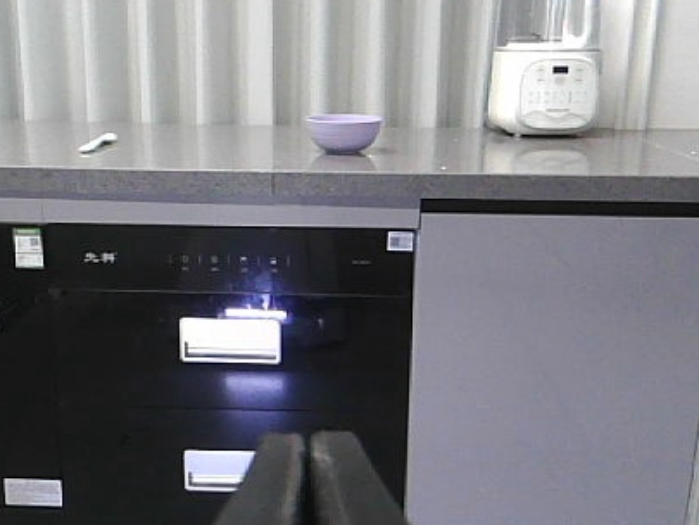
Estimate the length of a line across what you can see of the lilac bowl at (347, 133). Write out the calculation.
Physical span ≈ 11.3 cm
Edges: (309, 133), (377, 133)
Span in the image = 377 − 309 = 68 px
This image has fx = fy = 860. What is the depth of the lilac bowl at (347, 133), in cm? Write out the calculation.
Distance = focal length × physical span ÷ span in the image = 860 × 11.3 ÷ 68 = 142.9 cm
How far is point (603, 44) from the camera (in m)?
1.80
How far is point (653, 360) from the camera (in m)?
1.35
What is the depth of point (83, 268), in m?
1.35
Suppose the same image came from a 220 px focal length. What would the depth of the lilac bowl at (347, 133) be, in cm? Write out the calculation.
Distance = focal length × physical span ÷ span in the image = 220 × 11.3 ÷ 68 = 36.6 cm
